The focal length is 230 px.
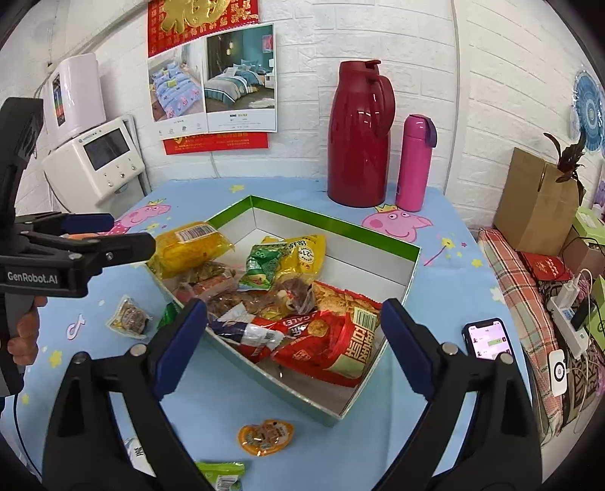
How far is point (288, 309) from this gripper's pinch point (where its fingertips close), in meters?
0.11

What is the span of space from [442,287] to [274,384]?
264 millimetres

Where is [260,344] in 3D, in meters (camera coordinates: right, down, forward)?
(-0.028, 0.095, 0.191)

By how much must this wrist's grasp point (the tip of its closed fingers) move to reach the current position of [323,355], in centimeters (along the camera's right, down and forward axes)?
(2.4, 5.8, 3.9)

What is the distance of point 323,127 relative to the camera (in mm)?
521

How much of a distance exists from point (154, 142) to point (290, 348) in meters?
0.76

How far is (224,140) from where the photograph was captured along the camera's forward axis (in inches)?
22.71

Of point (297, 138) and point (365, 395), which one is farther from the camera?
point (297, 138)

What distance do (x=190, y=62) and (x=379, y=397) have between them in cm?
76.4

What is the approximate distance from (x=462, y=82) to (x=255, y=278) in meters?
0.61

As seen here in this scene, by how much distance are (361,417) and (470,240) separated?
1.200ft

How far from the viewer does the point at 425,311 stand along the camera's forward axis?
0.25m

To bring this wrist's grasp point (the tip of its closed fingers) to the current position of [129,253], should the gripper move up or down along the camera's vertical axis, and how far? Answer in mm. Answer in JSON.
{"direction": "up", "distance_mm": 26}

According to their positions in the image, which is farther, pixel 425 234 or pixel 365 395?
pixel 425 234

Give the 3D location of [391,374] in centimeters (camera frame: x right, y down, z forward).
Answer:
(10.3, 14.2, 19.5)

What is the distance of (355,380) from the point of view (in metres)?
0.18

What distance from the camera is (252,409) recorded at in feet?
0.58

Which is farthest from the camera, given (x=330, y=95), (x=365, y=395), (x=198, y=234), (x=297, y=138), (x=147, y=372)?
(x=297, y=138)

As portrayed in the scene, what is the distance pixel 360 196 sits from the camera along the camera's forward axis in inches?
18.13

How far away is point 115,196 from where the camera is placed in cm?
60.3

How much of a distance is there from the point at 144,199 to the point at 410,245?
0.71 meters

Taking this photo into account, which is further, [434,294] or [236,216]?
[236,216]

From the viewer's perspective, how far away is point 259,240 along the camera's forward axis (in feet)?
1.29

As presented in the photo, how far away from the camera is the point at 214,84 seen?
1.565ft

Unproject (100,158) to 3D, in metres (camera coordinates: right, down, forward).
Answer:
(-0.587, -0.244, 0.500)

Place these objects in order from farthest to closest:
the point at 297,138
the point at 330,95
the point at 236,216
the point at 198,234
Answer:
the point at 297,138 → the point at 330,95 → the point at 236,216 → the point at 198,234

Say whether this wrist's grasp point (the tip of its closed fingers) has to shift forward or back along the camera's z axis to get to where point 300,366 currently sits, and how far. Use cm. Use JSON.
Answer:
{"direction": "forward", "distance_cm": 4.6}
